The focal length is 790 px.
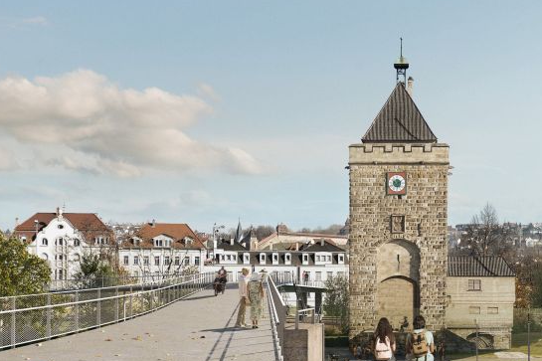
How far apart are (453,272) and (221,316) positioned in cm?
2742

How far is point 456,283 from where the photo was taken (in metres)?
51.5

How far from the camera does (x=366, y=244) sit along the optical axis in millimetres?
46996

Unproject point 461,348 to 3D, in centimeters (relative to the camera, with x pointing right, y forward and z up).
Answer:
(1141, 4626, -1006)

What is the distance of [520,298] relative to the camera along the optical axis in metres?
65.3

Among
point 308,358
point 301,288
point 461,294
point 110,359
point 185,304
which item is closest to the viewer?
point 308,358

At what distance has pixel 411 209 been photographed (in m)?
46.6

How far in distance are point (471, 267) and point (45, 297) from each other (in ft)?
118

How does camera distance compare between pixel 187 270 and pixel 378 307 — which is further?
pixel 187 270

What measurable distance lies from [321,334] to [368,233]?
31.2 metres

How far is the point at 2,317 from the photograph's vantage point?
2002cm

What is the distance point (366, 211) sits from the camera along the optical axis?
4709 cm

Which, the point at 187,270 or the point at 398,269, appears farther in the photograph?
the point at 187,270

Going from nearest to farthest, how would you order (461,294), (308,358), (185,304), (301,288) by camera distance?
(308,358)
(185,304)
(301,288)
(461,294)

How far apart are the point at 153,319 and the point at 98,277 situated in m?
14.6

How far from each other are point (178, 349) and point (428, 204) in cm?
2936

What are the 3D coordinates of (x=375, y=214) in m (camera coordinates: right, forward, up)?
(6.31, 47.07, -2.05)

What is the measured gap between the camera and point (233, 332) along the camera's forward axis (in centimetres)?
2309

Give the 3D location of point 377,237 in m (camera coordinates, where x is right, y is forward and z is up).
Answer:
(6.40, 46.90, -3.41)

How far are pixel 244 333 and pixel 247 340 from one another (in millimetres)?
1736

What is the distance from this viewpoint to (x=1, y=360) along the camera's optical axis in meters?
18.2

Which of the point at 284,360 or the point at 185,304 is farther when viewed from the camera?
the point at 185,304

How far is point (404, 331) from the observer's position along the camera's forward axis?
4651 centimetres
